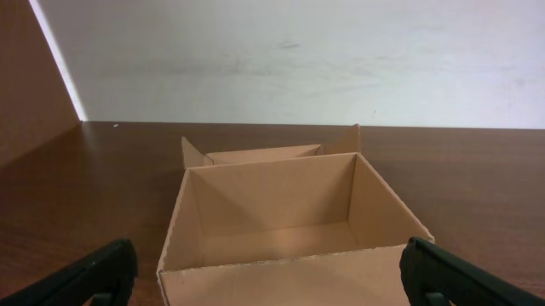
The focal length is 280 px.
Does aligning the hand with the box at 292,229 involve moving right? Return a boolean.
True
How far forward is the box at 292,229, measured from the fingertips along where the gripper points in meters? Roughly is fine. Leave out the unit.
0.20
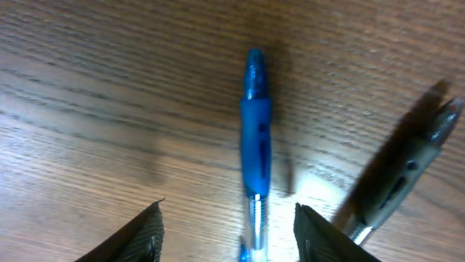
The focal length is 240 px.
Does aligning the hand with the pen at 381,201 involve moving right? Return a boolean.
True
